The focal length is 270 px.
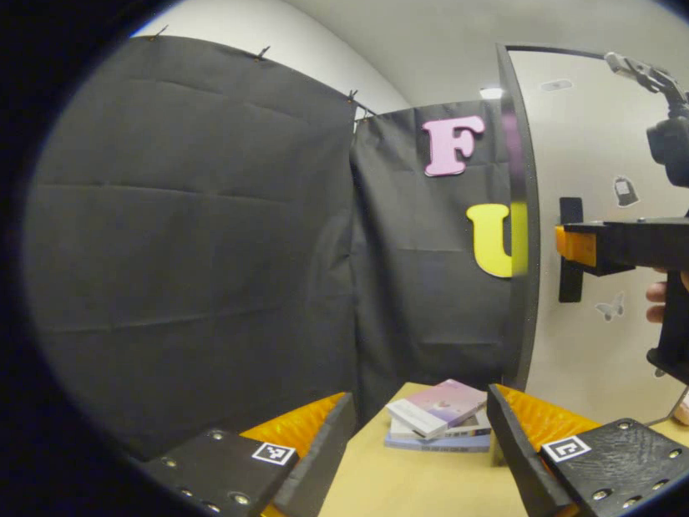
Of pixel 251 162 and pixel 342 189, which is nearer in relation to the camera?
pixel 251 162

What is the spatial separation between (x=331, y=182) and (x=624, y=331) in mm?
1232

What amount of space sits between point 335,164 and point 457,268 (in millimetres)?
807

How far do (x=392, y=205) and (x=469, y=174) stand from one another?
0.420m

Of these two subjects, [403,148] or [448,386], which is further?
[403,148]

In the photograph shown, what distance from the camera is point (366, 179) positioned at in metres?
1.265

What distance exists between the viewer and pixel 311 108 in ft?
3.632

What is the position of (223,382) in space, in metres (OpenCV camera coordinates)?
(-0.440, 0.461, 0.755)

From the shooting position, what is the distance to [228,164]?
81.7cm

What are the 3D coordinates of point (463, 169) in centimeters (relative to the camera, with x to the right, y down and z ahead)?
(56.1, -50.5, 114.7)

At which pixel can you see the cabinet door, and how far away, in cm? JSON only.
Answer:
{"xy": [590, 139], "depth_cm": 22.7}

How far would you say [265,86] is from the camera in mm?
881

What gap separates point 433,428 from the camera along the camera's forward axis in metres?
0.503

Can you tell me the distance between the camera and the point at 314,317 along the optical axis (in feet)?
3.521

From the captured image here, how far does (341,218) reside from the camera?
48.71 inches

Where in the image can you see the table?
(410, 500)

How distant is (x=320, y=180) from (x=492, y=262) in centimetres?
86.4

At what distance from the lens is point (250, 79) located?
2.661ft
